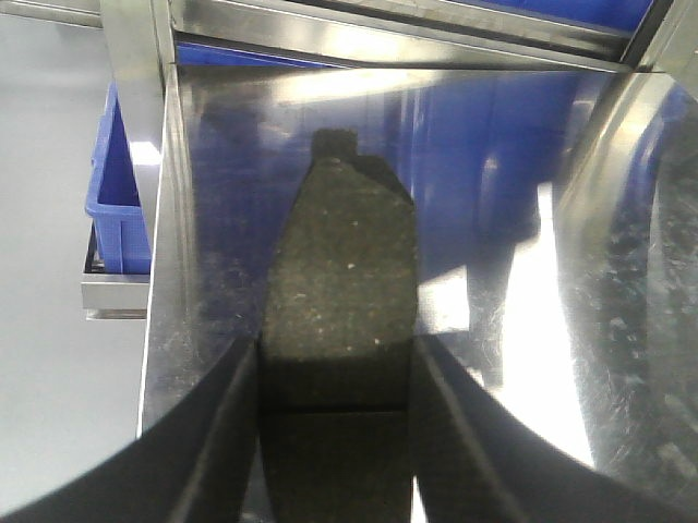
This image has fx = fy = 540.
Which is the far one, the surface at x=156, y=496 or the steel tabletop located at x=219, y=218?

the steel tabletop located at x=219, y=218

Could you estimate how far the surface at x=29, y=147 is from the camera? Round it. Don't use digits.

one hundred thirty-eight centimetres

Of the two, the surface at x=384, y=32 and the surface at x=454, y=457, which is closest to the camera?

the surface at x=454, y=457

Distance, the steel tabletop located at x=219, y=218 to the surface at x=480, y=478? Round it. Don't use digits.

thirty-seven centimetres

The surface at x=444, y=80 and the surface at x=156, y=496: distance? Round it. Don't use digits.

sixty-one centimetres

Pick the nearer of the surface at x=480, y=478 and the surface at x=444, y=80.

the surface at x=480, y=478

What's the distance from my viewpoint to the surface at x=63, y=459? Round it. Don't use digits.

one hundred one centimetres

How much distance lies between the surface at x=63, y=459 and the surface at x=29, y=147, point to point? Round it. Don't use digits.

seventy-nine centimetres

